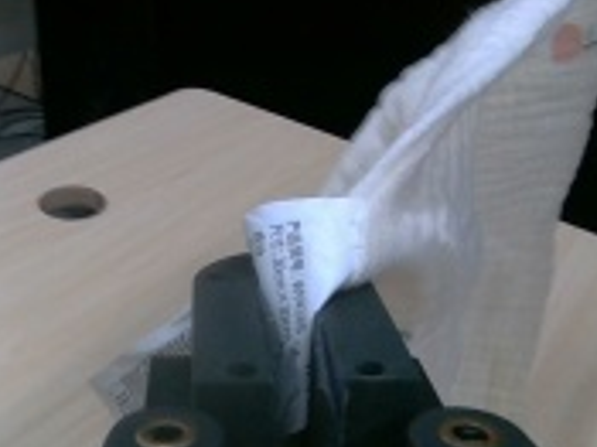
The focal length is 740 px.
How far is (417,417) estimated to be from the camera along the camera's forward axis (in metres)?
0.076

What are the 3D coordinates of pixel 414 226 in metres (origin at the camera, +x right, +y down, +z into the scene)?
(0.019, 0.001, 0.130)

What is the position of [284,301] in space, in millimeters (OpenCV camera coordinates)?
(-2, 10, 98)

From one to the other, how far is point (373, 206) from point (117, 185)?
0.469 m

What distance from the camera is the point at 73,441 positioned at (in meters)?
0.344

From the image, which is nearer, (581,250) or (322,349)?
(322,349)

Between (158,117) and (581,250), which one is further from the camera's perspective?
(158,117)

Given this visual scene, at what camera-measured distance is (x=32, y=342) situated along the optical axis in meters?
0.399

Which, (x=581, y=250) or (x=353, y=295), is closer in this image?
(x=353, y=295)

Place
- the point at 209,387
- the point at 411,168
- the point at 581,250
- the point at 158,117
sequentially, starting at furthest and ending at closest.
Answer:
the point at 158,117 > the point at 581,250 > the point at 411,168 > the point at 209,387

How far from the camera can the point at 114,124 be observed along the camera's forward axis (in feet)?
2.124

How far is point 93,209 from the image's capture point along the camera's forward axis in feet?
1.788

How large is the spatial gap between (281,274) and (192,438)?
0.112 ft

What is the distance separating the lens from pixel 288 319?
0.097 metres

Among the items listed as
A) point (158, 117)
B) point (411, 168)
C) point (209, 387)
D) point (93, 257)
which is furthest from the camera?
point (158, 117)

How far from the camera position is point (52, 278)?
17.76 inches

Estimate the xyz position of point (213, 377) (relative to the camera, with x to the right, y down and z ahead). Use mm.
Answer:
(-9, 16, 76)

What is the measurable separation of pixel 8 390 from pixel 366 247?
313 millimetres

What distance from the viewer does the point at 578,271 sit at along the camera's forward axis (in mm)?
550

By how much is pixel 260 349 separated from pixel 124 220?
455 millimetres

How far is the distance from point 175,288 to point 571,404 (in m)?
0.239

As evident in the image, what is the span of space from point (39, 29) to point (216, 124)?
35.23 inches

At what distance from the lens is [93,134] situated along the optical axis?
0.625 m
